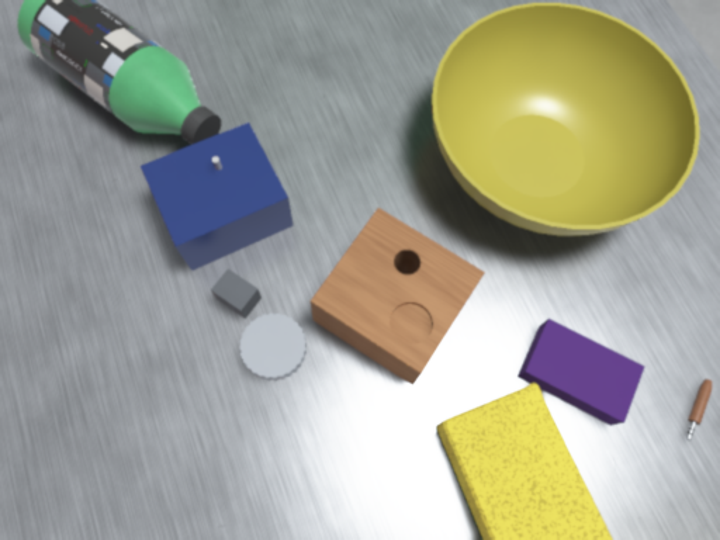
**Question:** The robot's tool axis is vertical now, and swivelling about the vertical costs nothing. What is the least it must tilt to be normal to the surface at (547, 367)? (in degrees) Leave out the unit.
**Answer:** 0

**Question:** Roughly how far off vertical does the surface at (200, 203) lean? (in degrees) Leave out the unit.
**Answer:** 90

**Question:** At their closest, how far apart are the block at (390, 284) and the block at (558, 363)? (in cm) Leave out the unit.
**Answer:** 5.6

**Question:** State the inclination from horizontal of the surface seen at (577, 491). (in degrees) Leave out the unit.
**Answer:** 1

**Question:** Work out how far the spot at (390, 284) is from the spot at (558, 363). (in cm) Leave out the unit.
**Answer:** 13.1

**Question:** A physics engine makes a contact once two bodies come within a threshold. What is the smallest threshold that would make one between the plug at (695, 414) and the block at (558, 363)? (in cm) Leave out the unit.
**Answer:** 4.6

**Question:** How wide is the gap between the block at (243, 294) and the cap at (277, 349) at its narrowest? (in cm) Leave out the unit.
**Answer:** 0.8

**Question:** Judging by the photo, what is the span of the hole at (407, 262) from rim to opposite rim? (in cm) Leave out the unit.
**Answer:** 1.9

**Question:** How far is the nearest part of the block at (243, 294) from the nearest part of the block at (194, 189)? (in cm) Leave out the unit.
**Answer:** 2.0

